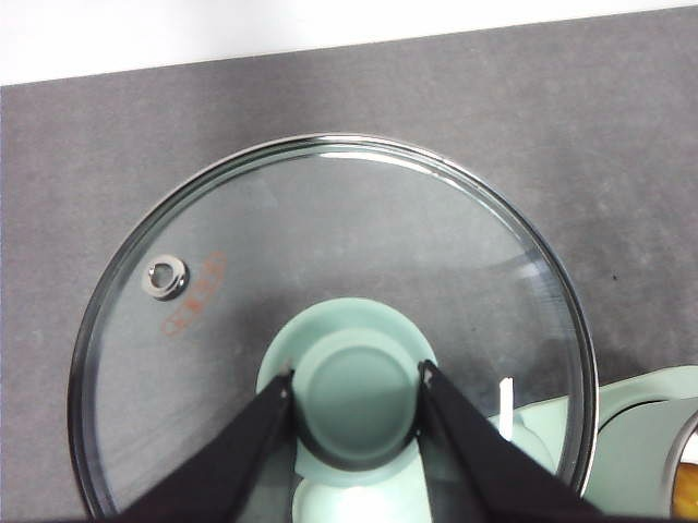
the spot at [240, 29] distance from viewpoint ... 0.454 m
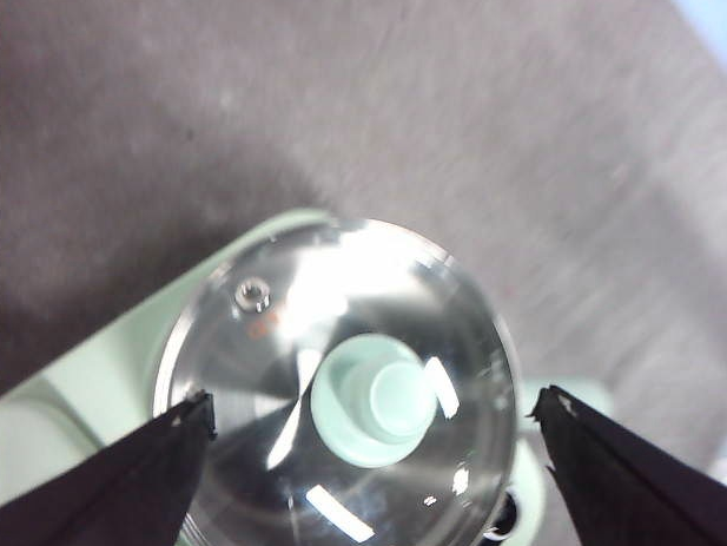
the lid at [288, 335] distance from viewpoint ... 0.212 m
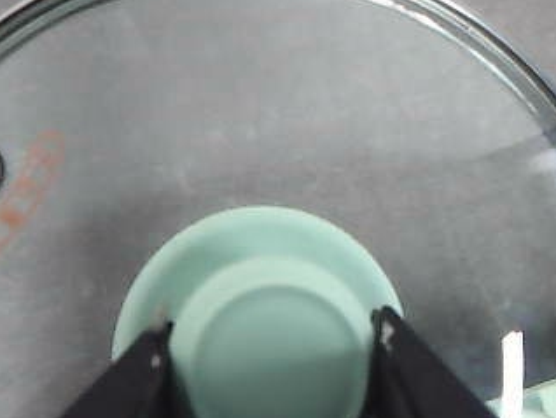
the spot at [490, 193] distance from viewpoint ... 0.419 m
